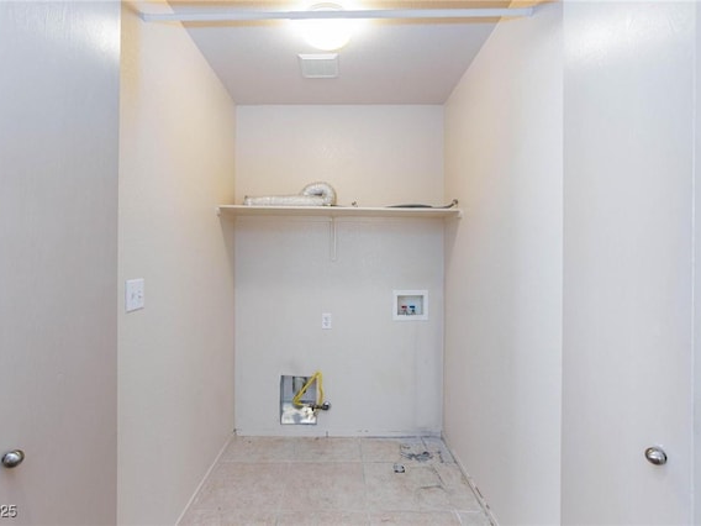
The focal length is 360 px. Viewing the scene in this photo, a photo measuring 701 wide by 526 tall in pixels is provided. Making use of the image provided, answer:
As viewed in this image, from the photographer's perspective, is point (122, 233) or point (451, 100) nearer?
point (122, 233)

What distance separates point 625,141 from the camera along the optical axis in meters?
0.86

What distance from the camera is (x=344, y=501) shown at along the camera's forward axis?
6.47 ft

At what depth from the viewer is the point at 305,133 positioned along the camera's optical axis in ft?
8.95

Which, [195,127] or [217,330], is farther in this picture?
[217,330]

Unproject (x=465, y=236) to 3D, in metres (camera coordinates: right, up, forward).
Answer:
(0.71, 0.17, 2.23)

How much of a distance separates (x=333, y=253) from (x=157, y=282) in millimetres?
1393

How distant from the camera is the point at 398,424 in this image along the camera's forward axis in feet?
8.98

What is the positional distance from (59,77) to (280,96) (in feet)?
6.32

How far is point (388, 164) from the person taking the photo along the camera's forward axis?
9.07ft

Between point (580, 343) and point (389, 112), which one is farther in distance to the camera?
point (389, 112)

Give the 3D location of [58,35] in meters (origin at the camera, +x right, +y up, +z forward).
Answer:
(-0.68, 0.53, 0.81)

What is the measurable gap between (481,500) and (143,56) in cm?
269

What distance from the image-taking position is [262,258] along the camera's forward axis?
272cm

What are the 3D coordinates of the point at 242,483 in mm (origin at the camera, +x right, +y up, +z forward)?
(-650, -1321, 2123)

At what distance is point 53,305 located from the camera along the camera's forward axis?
816 millimetres

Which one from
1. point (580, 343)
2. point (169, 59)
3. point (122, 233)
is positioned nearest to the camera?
point (580, 343)

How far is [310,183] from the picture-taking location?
2717 millimetres

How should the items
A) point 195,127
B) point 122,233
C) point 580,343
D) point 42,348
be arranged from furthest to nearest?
point 195,127, point 122,233, point 580,343, point 42,348

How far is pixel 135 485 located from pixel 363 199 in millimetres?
2153

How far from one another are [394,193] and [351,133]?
563mm

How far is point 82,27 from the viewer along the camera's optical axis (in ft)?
2.92

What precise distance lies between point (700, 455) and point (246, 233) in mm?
2566
